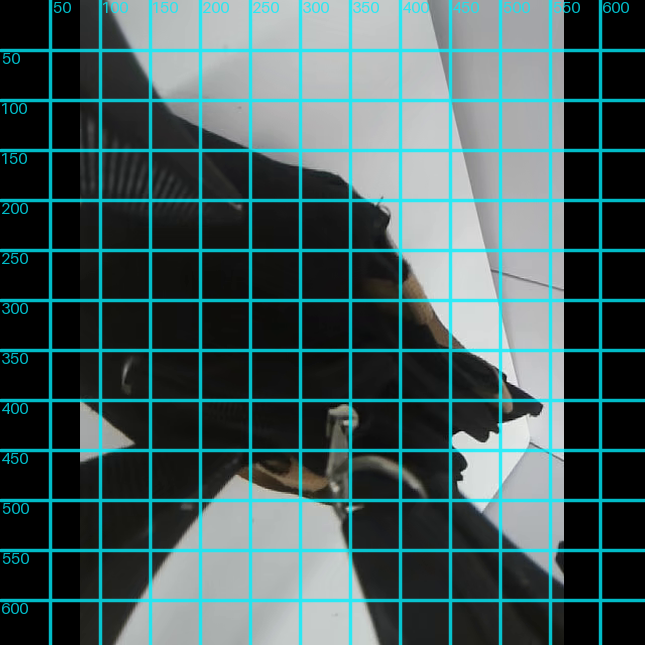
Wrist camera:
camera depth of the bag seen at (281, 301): 186 mm
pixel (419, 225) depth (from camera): 473 mm
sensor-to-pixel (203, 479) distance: 97 mm
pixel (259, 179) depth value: 194 mm
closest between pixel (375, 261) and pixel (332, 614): pixel (375, 261)
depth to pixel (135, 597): 76 mm
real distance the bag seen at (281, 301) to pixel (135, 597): 121 mm
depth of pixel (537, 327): 624 mm
